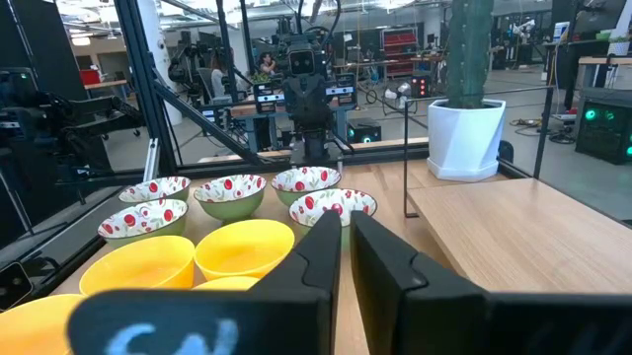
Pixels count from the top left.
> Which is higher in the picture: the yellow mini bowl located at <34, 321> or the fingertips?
In the picture, the fingertips appear higher than the yellow mini bowl located at <34, 321>.
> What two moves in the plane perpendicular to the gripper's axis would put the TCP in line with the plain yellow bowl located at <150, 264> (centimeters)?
The sideways and vertical offset from the gripper's axis to the plain yellow bowl located at <150, 264> is 23.8 centimeters to the left and 21.4 centimeters down.
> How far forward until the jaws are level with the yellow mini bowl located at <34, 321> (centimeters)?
Estimated 15.5 centimeters.
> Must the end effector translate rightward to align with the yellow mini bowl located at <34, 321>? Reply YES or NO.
NO
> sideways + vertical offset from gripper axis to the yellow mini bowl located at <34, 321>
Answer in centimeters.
The alignment correction needed for the yellow mini bowl located at <34, 321> in the gripper frame is 29.8 centimeters to the left and 19.8 centimeters down.
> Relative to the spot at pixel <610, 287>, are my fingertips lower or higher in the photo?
In the photo, the fingertips appear higher than the spot at pixel <610, 287>.
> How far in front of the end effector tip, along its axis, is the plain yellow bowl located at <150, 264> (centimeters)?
Something like 27.3 centimeters.
